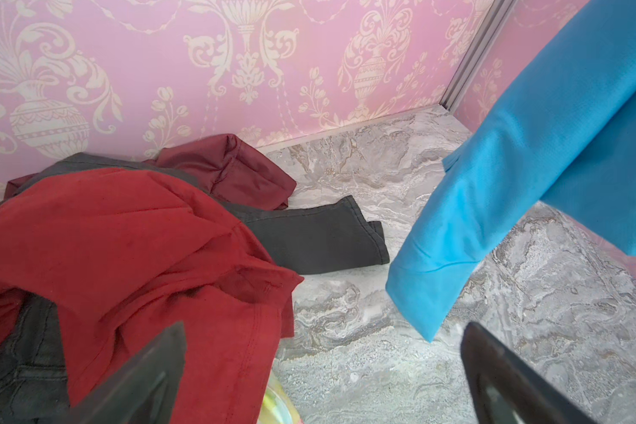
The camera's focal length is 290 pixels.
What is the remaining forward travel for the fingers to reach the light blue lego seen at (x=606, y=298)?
light blue lego not visible
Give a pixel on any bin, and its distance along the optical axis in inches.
not visible
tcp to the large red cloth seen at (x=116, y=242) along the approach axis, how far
6.3 inches
